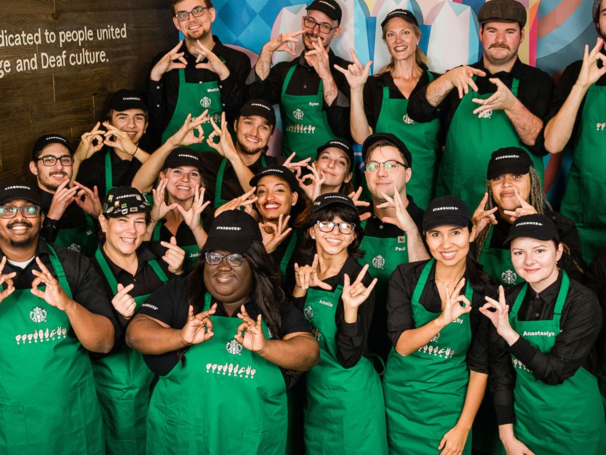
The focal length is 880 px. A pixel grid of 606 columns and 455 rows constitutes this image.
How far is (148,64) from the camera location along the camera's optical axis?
5.99 metres

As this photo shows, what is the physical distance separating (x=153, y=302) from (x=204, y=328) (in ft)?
1.21

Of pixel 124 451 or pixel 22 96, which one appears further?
pixel 22 96

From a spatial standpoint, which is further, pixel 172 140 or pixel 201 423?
pixel 172 140

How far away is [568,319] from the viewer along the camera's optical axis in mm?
3691

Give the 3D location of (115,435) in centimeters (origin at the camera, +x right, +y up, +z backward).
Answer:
(-89, -99, -417)

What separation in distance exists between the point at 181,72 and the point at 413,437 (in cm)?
285

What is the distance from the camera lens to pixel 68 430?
3.79 meters

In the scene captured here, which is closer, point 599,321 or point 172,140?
point 599,321

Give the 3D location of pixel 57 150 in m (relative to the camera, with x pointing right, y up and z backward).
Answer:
(-1.34, 0.42, -4.78)

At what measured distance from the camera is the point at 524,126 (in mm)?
4826

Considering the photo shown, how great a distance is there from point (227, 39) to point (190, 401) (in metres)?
3.27

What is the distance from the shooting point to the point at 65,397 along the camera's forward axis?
373cm

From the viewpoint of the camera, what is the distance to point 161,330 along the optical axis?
139 inches

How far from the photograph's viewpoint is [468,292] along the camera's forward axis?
3831 millimetres

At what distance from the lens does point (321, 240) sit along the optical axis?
3.96 metres

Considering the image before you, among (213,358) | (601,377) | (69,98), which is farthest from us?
(69,98)

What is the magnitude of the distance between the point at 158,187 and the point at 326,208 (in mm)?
1086

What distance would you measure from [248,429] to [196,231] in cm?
123

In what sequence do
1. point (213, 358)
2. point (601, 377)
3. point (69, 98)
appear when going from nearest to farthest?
point (213, 358) → point (601, 377) → point (69, 98)

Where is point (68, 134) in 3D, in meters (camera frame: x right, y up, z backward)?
(-1.44, 0.57, -5.37)

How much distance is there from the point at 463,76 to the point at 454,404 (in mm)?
1817

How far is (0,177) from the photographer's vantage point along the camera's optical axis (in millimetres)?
4857
